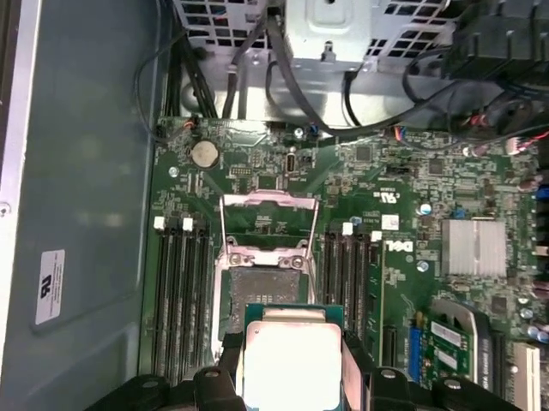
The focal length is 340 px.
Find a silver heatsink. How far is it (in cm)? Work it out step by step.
Pixel: (473, 243)
Edge pixels: (443, 248), (505, 248)
Size in the image = 505 - 443 = 62 px
True size ≈ 4.7 cm
Depth = focal length * true size / size in the image = 340 * 4.7 / 62 = 25.8 cm
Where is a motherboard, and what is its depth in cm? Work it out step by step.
Pixel: (399, 235)
Edge pixels: (146, 247), (532, 275)
Size in the image = sqrt((532 - 146)^2 + (275 - 247)^2) = 387 px
True size ≈ 29.8 cm
Depth = focal length * true size / size in the image = 340 * 29.8 / 387 = 26.2 cm
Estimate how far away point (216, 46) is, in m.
0.28
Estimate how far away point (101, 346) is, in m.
0.20
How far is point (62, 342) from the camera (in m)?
0.16
